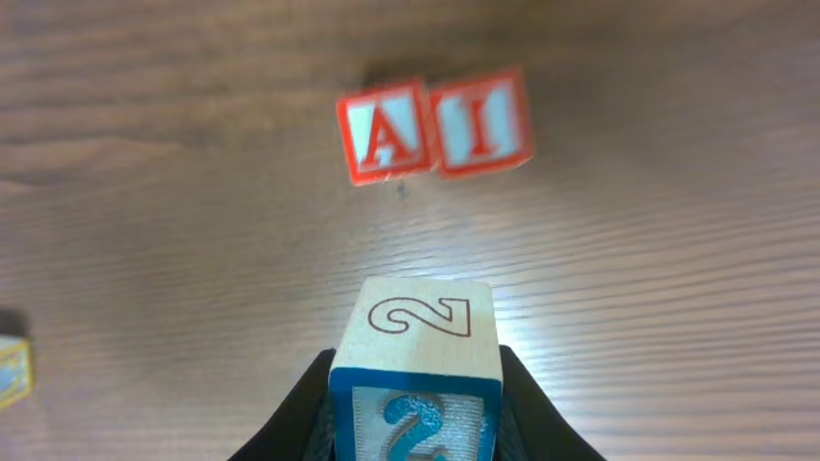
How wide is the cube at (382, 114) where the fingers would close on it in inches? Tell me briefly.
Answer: 1.1 inches
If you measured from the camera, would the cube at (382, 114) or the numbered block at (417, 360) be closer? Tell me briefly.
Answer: The numbered block.
